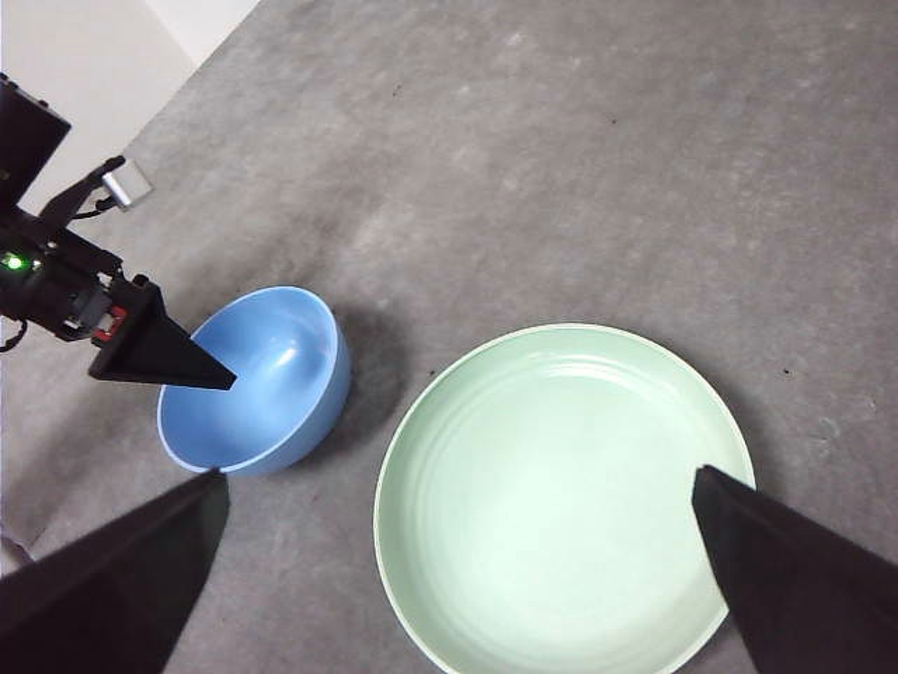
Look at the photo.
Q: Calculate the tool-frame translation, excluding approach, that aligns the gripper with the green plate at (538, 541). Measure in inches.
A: It's 1.6 inches right and 6.0 inches down in the gripper's frame.
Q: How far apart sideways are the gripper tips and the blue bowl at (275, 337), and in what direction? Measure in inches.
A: From here, 5.4 inches left.
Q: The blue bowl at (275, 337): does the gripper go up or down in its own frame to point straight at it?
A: For pointing at the blue bowl at (275, 337), the required vertical shift in the gripper's own frame is down.
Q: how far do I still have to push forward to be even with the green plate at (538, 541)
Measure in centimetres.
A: The green plate at (538, 541) is 17.1 centimetres ahead.
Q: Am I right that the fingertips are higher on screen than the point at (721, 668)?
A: Yes.
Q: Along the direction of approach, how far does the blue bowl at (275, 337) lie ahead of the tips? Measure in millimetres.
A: Estimated 332 millimetres.
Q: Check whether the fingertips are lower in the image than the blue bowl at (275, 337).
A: Yes.
